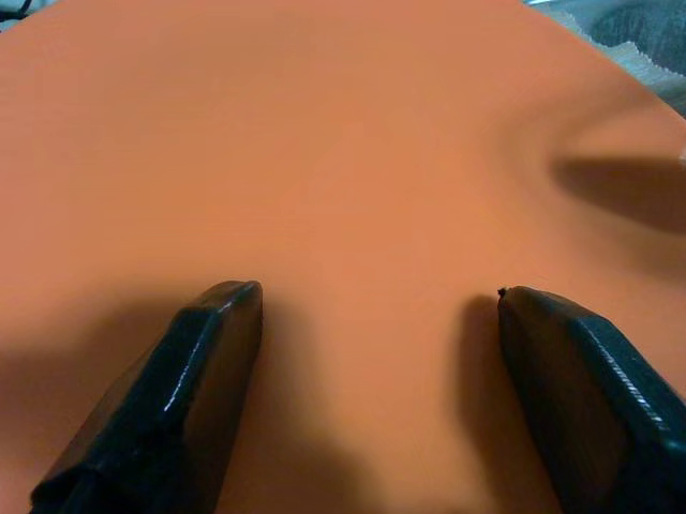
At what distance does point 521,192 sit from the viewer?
13.0 cm

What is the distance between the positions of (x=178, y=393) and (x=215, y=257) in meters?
0.057

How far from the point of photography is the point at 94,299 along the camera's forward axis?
10.6cm

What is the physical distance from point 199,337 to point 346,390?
0.125 ft

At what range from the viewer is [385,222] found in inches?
4.75

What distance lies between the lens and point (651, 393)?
0.061 meters

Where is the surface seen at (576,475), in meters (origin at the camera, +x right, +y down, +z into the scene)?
(0.037, 0.035, 0.070)

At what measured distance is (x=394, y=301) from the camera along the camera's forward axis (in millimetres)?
107

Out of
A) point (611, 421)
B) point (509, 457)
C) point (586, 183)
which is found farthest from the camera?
point (586, 183)

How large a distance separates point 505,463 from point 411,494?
20 millimetres

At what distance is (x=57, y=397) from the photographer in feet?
0.299

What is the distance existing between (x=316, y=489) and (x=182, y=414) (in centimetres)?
3.6

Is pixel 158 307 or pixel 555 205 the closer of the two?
pixel 158 307

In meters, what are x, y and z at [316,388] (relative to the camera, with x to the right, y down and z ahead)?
(-0.007, 0.028, 0.094)

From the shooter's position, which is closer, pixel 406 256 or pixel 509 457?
pixel 509 457

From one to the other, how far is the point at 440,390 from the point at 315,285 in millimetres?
39

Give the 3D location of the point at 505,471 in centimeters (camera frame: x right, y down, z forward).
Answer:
(3.1, 4.1, 8.4)

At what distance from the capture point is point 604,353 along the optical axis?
6.7cm

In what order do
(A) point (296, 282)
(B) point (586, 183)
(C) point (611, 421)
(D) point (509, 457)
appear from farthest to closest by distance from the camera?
(B) point (586, 183) > (A) point (296, 282) > (D) point (509, 457) > (C) point (611, 421)

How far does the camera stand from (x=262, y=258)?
0.371ft

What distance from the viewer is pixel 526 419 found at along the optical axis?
0.279 feet

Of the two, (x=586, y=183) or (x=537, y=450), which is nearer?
(x=537, y=450)

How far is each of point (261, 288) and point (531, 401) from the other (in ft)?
0.209
